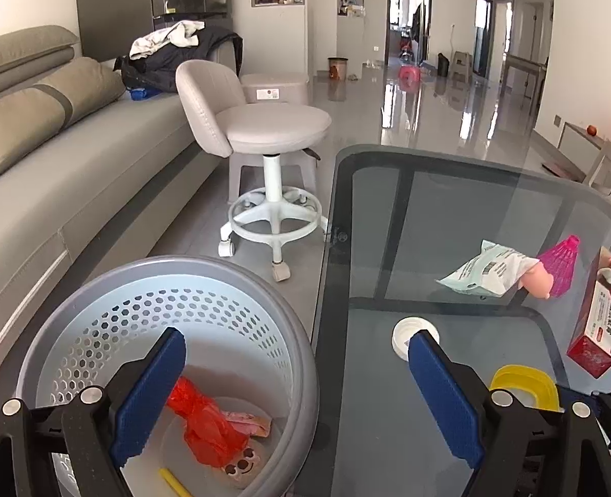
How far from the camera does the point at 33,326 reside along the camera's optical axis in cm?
37.8

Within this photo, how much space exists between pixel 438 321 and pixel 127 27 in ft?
5.73

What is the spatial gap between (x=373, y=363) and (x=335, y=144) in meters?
1.76

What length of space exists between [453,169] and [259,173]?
0.86 metres

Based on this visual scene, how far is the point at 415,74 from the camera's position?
3.59 meters

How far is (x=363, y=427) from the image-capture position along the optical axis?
0.652ft

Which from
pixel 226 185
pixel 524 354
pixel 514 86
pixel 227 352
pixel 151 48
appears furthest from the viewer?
pixel 514 86

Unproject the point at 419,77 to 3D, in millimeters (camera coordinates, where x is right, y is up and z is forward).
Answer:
(1590, 2351, 3664)

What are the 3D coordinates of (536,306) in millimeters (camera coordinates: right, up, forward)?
(258, -64, 278)

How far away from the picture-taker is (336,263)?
327 millimetres

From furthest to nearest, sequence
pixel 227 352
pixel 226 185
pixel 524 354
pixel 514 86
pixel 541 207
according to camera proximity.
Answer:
pixel 514 86
pixel 226 185
pixel 541 207
pixel 227 352
pixel 524 354

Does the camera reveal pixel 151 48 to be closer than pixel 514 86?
Yes

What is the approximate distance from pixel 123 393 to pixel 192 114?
0.67 m

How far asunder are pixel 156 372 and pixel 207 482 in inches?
14.53

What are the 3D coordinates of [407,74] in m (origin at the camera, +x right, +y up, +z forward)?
(1.406, 2.370, 3.652)

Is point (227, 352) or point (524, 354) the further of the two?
point (227, 352)

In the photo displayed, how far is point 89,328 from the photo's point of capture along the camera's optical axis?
0.26m

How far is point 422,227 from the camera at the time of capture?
0.39 meters

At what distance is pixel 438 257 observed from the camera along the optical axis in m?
0.35

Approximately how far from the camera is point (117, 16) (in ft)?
3.43

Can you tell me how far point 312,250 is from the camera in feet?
3.12

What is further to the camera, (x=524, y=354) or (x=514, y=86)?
(x=514, y=86)

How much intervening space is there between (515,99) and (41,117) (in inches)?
218.38
